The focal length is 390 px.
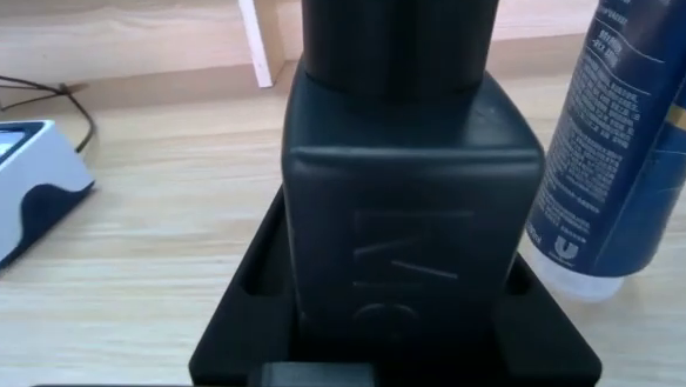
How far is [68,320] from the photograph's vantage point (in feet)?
0.739

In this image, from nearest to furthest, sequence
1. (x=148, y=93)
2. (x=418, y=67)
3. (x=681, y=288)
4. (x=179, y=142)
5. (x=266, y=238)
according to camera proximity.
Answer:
(x=418, y=67) → (x=266, y=238) → (x=681, y=288) → (x=179, y=142) → (x=148, y=93)

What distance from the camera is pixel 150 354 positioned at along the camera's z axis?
0.199 metres

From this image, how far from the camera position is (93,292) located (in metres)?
0.240

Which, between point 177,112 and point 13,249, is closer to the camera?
point 13,249

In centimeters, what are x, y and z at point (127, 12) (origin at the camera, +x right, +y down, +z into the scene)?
(-30.4, -25.5, 54.2)

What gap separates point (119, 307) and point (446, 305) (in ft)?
0.740

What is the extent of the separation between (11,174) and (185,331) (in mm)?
190

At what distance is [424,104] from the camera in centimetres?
6.0

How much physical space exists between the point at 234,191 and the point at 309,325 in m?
0.248

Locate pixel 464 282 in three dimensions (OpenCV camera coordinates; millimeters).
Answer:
(20, 15, 64)

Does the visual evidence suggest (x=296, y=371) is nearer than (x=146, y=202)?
Yes

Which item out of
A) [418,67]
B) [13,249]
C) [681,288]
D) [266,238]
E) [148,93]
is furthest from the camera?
[148,93]

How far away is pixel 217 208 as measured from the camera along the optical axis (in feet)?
0.947

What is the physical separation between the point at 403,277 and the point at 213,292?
189 mm

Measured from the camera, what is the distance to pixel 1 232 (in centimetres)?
26.9

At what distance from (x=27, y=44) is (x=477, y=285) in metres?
0.763

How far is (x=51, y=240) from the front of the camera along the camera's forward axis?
28.9 cm

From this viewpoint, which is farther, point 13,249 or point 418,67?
point 13,249

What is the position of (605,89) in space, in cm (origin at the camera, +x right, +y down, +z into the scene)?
(9.5, -3.7, 13.8)

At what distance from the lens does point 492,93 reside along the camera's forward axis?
0.210ft

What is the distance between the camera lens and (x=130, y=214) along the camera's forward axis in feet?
0.982

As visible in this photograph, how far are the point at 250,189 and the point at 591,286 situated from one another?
23.0cm
